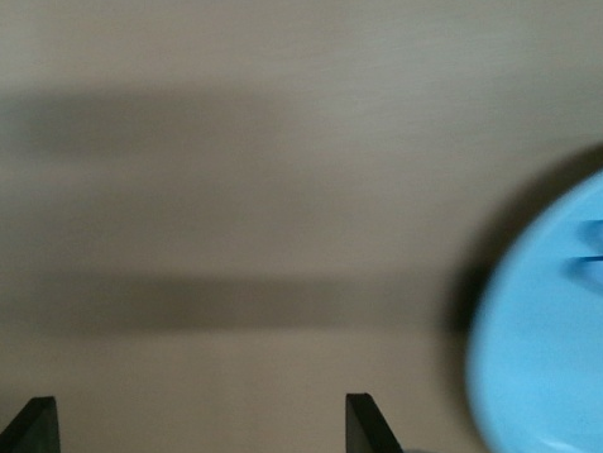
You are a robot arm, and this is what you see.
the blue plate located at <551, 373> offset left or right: 17 centimetres right
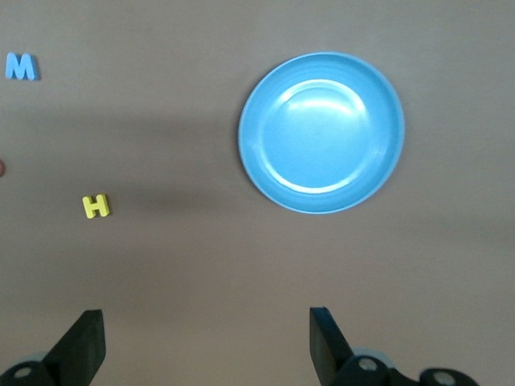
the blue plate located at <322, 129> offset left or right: 13 centimetres right
